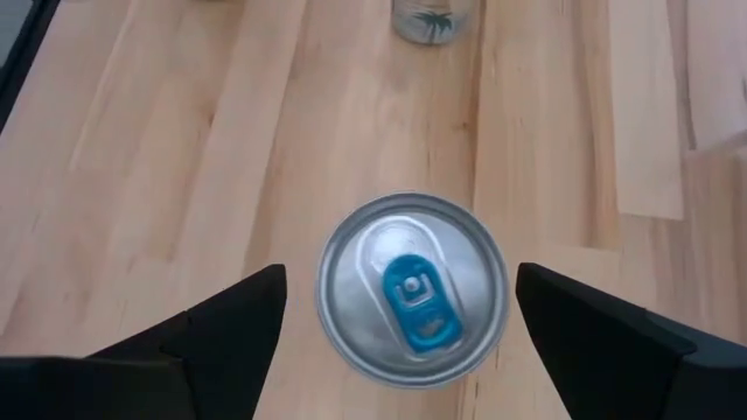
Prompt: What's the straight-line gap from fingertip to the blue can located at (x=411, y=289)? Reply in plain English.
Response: The distance separating the blue can located at (x=411, y=289) from the fingertips is 1.0 cm.

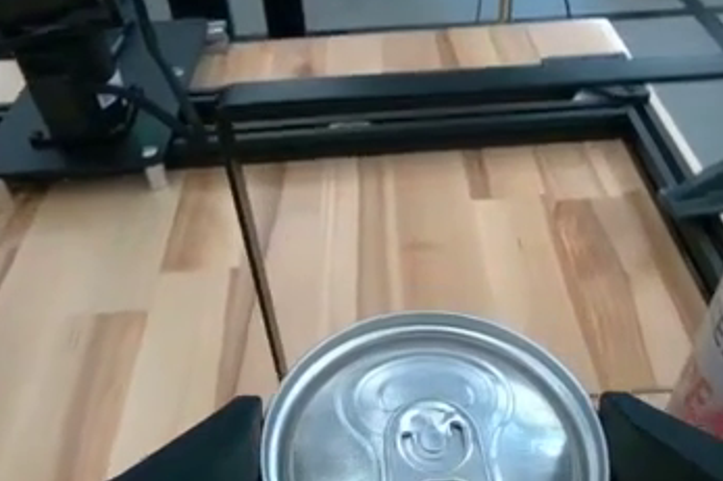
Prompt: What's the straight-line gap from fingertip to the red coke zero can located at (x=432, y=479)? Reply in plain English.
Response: The distance separating the red coke zero can located at (x=432, y=479) from the fingertips is 1.4 cm.

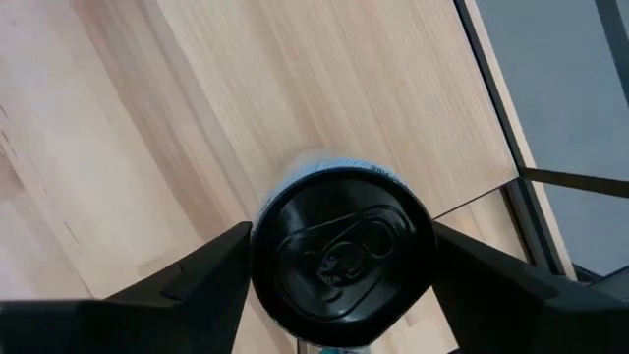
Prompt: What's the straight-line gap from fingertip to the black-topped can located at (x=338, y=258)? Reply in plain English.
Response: The distance separating the black-topped can located at (x=338, y=258) from the fingertips is 1.7 cm.

